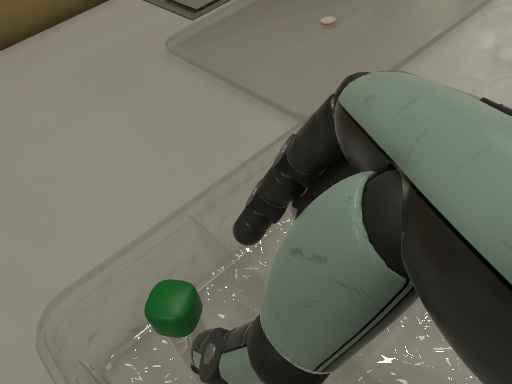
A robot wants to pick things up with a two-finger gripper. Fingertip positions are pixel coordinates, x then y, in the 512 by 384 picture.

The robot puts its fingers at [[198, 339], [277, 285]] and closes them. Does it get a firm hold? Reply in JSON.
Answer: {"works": false, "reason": "finger_hits_object"}

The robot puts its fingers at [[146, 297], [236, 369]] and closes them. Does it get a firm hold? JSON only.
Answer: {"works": true}

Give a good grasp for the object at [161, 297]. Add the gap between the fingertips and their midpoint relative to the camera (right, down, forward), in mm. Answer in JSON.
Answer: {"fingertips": [[144, 358], [229, 305]], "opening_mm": 48, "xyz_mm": [-34, 70, 232]}

